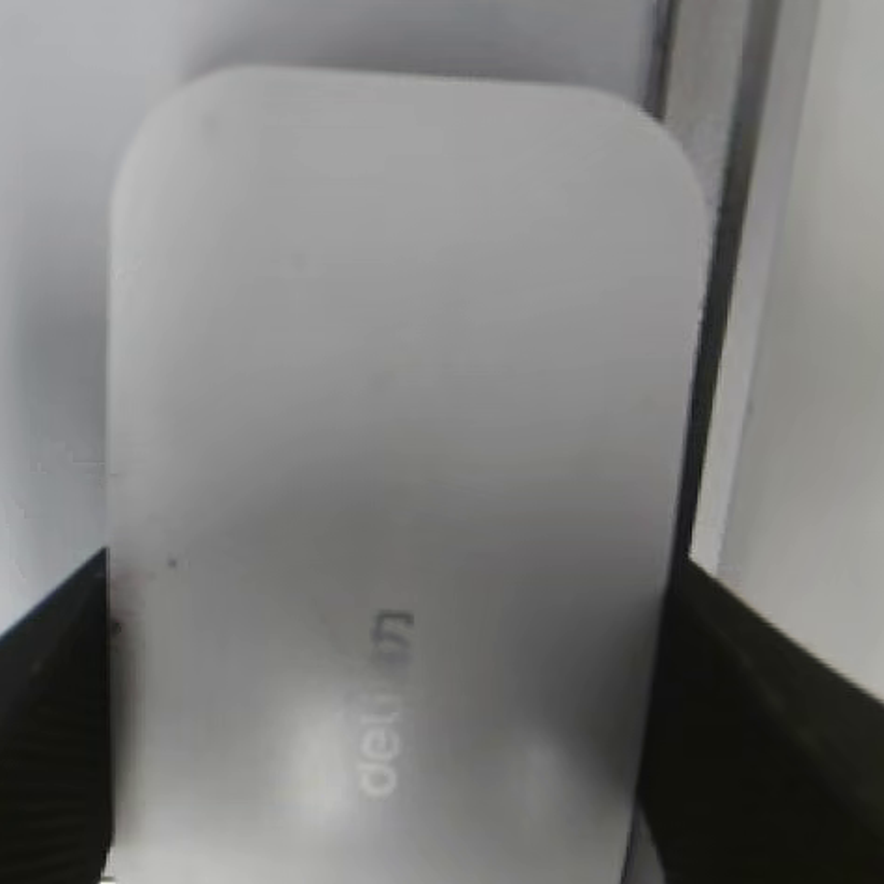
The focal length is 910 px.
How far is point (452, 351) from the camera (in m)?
0.093
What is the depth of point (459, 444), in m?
0.094
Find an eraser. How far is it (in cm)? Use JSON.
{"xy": [401, 463], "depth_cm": 9.4}
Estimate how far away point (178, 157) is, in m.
0.090
